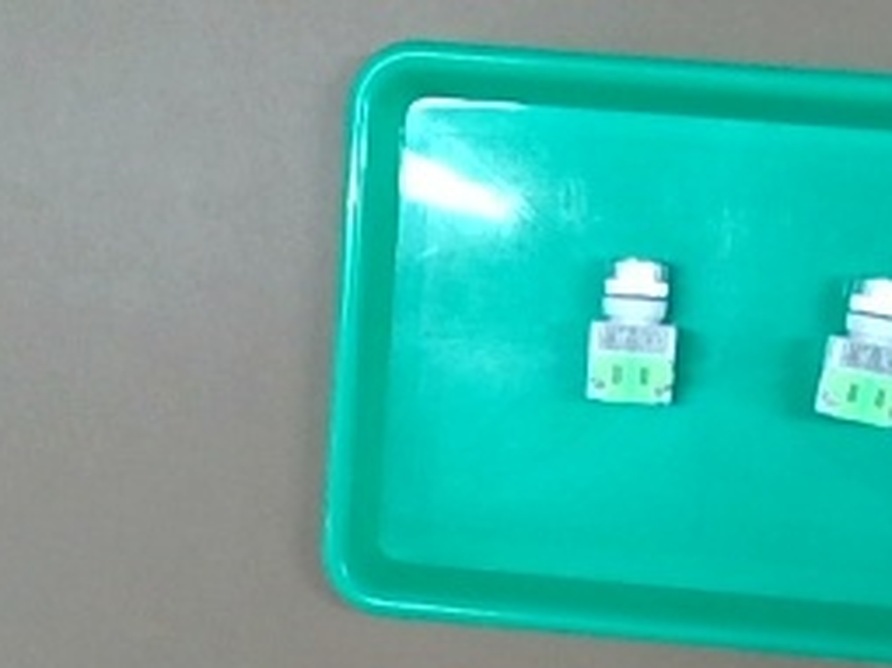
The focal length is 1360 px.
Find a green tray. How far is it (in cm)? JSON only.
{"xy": [729, 515], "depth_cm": 62.2}
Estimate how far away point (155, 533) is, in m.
0.641
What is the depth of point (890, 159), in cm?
59.6
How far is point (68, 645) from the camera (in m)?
0.652
